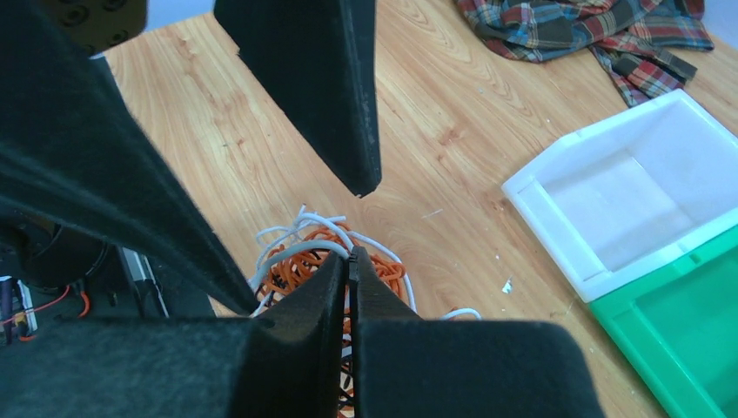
[request] Which one is closer up, the spot at pixel (636,73) or the spot at pixel (83,252)?
[reply] The spot at pixel (83,252)
[request] what is distance between the spot at pixel (675,204) and the spot at pixel (83,252)
Roughly is fine. Don't use digits.
[reply] Five hundred thirty-nine millimetres
[request] I want to know how far the spot at pixel (420,234) is from the camera. Roughly is fine. Don't use digits.
[reply] Three hundred forty-nine millimetres
[request] How far would I have to move to get from the spot at pixel (267,38) to the spot at pixel (420,234) in a straight line? Roughly is fine. Don't use digits.
[reply] Two hundred sixty-four millimetres
[request] The spot at pixel (675,204) is how far from the camera? Roughly is fine. Don't use digits.
[reply] Three hundred seventy-one millimetres
